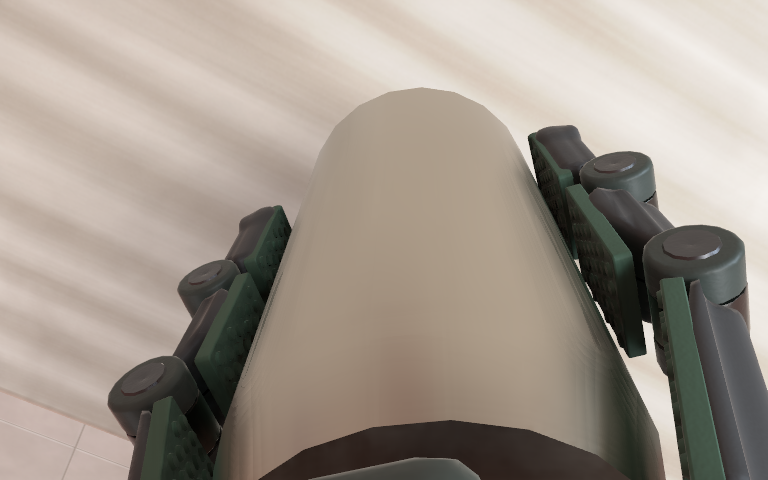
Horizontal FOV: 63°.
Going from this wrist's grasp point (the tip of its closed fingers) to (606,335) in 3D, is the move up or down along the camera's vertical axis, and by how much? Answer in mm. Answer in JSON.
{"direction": "down", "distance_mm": 18}

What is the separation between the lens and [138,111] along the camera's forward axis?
0.336m

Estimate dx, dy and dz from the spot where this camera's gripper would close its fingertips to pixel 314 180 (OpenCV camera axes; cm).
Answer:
(-2.8, -1.5, 0.6)

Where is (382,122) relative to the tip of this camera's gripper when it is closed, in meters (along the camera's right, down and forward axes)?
(-0.008, -0.032, 0.005)

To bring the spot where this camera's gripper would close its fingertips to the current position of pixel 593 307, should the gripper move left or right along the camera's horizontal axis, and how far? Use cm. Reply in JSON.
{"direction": "right", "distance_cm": 3.0}

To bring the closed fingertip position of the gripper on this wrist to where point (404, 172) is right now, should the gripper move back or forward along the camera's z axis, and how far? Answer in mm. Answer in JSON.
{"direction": "back", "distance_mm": 32}

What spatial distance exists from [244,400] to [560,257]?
0.218 ft

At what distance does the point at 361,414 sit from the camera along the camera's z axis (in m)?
0.079

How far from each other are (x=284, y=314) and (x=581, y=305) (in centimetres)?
5.2

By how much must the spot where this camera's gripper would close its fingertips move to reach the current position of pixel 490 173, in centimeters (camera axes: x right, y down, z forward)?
(1.7, -1.4, -2.7)

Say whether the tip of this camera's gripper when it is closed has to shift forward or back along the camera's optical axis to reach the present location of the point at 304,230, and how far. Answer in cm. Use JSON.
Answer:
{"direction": "back", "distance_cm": 3.2}

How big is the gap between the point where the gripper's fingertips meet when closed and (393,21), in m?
0.176

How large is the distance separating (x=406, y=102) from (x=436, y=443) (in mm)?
132

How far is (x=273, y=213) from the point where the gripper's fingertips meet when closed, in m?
0.043

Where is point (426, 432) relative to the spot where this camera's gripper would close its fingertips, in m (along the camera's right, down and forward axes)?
(-0.003, 0.025, -0.095)

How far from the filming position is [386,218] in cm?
12.0

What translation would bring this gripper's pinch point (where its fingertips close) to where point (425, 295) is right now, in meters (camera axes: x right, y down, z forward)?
(-0.002, 0.010, -0.078)

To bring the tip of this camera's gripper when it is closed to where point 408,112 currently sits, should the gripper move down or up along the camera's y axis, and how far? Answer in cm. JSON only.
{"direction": "up", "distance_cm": 3.5}

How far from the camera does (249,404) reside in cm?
9.4

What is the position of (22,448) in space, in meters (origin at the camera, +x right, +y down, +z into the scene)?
(-0.894, 0.515, 1.548)
